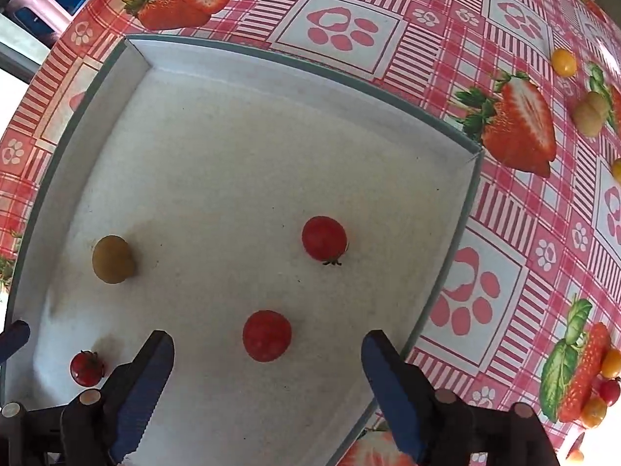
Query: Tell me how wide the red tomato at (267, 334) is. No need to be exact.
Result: About 21 millimeters across.
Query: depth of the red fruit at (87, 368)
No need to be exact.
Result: Roughly 147 millimeters.
